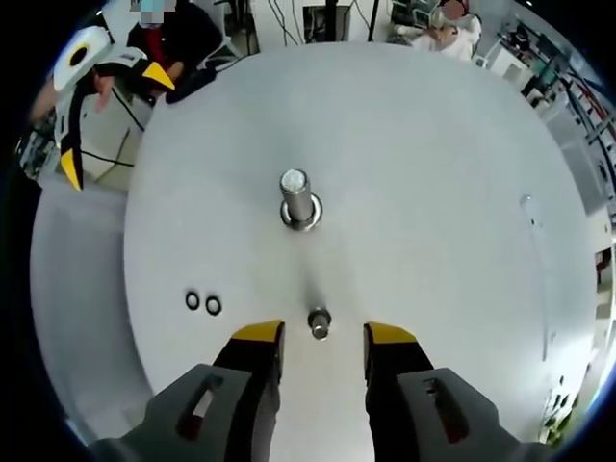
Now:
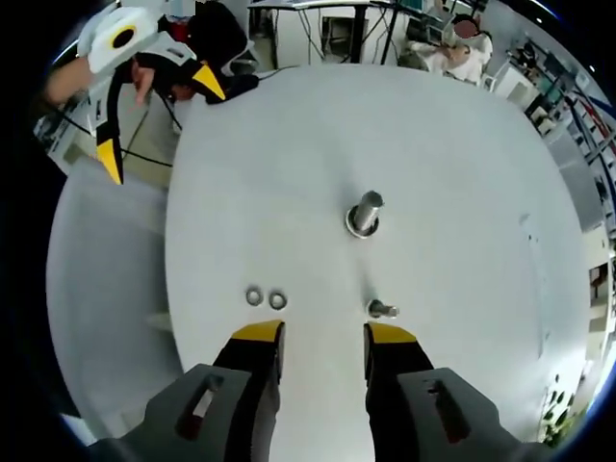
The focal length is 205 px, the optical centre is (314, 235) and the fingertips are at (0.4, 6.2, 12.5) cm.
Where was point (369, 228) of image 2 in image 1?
[312, 219]
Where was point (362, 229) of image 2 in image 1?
[303, 220]
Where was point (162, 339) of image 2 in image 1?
[130, 344]
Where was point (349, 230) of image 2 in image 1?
[287, 223]
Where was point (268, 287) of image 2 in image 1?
[206, 290]
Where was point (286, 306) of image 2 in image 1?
[221, 311]
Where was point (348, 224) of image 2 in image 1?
[286, 217]
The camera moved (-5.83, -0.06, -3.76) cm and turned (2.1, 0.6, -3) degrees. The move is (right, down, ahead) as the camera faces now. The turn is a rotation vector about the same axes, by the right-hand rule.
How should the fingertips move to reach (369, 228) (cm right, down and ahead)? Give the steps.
In image 1: (312, 219)
Lens distortion: small
With the camera's turn undone = (312, 219) rotated by (-2.1, -0.6, 3) degrees = (311, 226)
Parallax in x = 311 - 369 = -58 px
Pixels from centre = 311 - 314 = -3 px
Depth = (focal length · move right - pixels from centre · move ahead) / parallax = (205 · (-5.83) - (-3) · (-3.76)) / (-58) = (-1195.15 - 11.28) / (-58) = -1206.43 / (-58) = 20.8 cm
Right of the camera = (x - centre x) · depth / focal length = (369 - 314) · 20.8 / 205 = 5.6 cm
Down from the camera = (y - centre y) · depth / focal length = (228 - 235) · 20.8 / 205 = -0.7 cm
From the fingertips = (right, down, depth) - fingertips = (5.6, -0.7, 20.8) - (0.4, 6.2, 12.5) = (5.2, -6.9, 8.3) cm
Would the fingertips close on that exact spot? no
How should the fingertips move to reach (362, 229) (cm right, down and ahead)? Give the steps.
In image 1: (303, 220)
Lens distortion: small
With the camera's turn undone = (303, 220) rotated by (-2.1, -0.6, 3) degrees = (301, 227)
Parallax in x = 301 - 362 = -61 px
Pixels from centre = 301 - 314 = -13 px
Depth = (focal length · move right - pixels from centre · move ahead) / parallax = (205 · (-5.83) - (-13) · (-3.76)) / (-61) = (-1195.15 - 48.88) / (-61) = -1244.03 / (-61) = 20.4 cm
Right of the camera = (x - centre x) · depth / focal length = (362 - 314) · 20.4 / 205 = 4.8 cm
Down from the camera = (y - centre y) · depth / focal length = (229 - 235) · 20.4 / 205 = -0.6 cm
From the fingertips = (right, down, depth) - fingertips = (4.8, -0.6, 20.4) - (0.4, 6.2, 12.5) = (4.4, -6.8, 7.9) cm
Would the fingertips close on that exact spot? no
